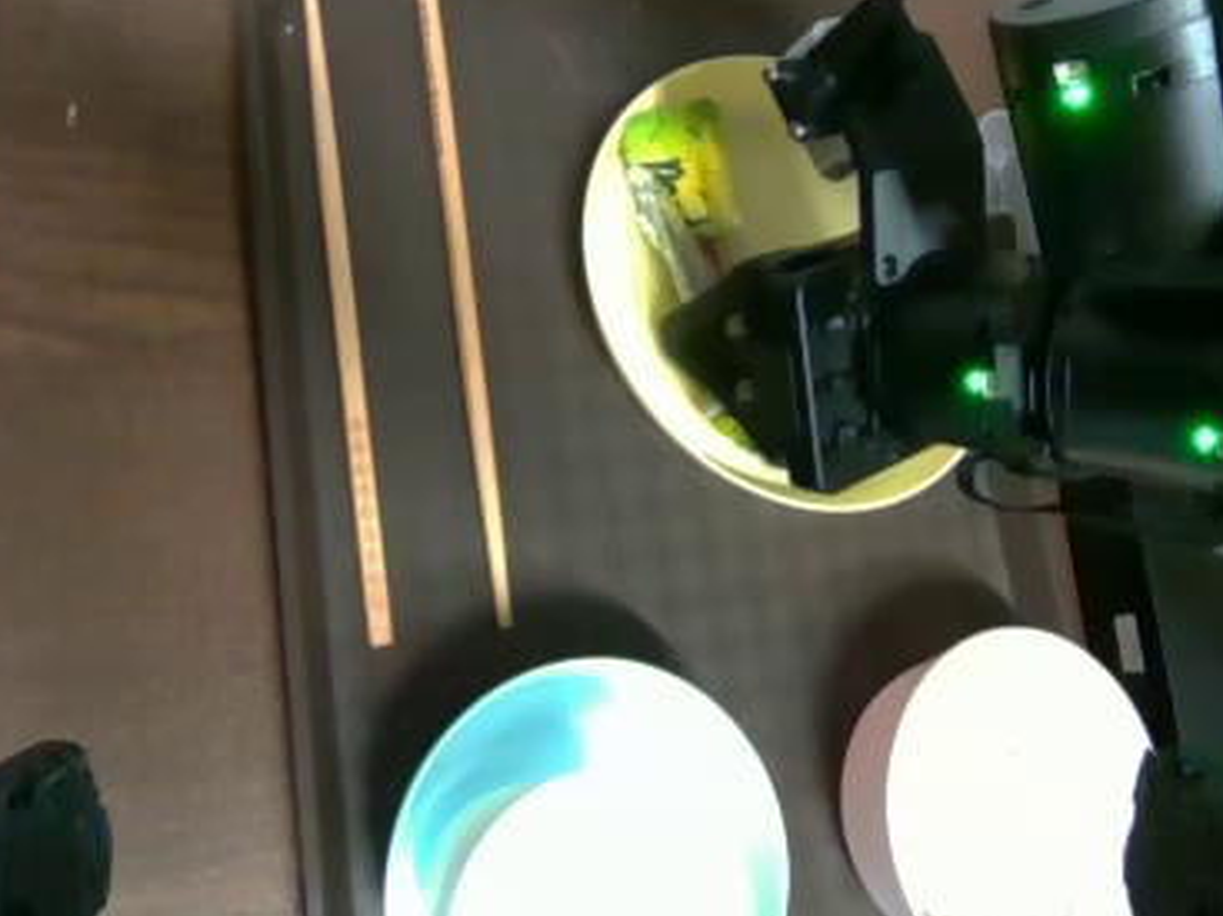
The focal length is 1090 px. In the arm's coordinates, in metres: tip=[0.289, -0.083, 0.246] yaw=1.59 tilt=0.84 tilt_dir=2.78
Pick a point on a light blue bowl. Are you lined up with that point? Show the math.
Light blue bowl: at (594, 717)
Going straight down, the gripper lands at: (261, 780)
Gap right in the picture ≈ 0.087 m
Gap up in the picture ≈ 0.018 m
Picture right, in the arm's axes = (cos(yaw), sin(yaw)) = (cos(1.59), sin(1.59)) = (-0.019, 1.000)
Picture up, in the arm's axes = (-sin(yaw), cos(yaw)) = (-1.000, -0.019)
Move = gap right × picture right + gap up × picture up = 0.087 × (-0.019, 1.000) + 0.018 × (-1.000, -0.019) = (-0.020, 0.087) m
New position = tip + move = (0.289, -0.083) + (-0.020, 0.087) = (0.269, 0.004) m
Distance to move = √((-0.020)² + 0.087²) = 0.089 m
Lined up (within 0.02 m)? 0.089 ≥ 0.02, so no
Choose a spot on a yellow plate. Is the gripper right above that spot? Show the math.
Yellow plate: at (794, 208)
Going straight down, the gripper lands at: (261, 780)
Gap right in the picture ≈ 0.186 m
Gap up in the picture ≈ 0.223 m
Picture right, in the arm's axes = (cos(yaw), sin(yaw)) = (cos(1.59), sin(1.59)) = (-0.019, 1.000)
Picture up, in the arm's axes = (-sin(yaw), cos(yaw)) = (-1.000, -0.019)
Move = gap right × picture right + gap up × picture up = 0.186 × (-0.019, 1.000) + 0.223 × (-1.000, -0.019) = (-0.227, 0.182) m
New position = tip + move = (0.289, -0.083) + (-0.227, 0.182) = (0.062, 0.099) m
Distance to move = √((-0.227)² + 0.182²) = 0.291 m
Lined up (within 0.02 m)? 0.291 ≥ 0.02, so no
